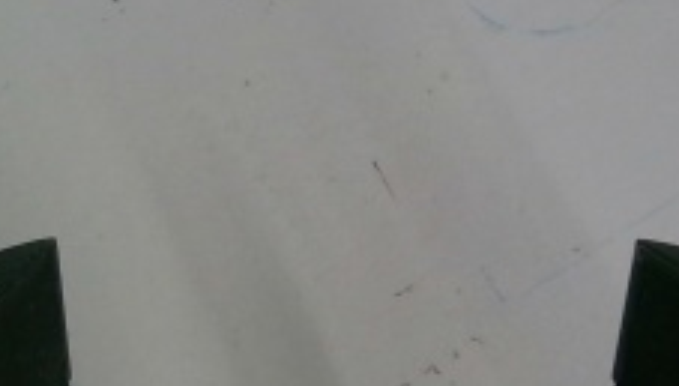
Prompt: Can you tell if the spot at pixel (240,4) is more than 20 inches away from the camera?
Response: No.

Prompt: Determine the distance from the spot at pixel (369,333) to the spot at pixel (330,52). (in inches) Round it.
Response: 4

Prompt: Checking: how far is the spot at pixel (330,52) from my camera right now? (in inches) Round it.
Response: 9

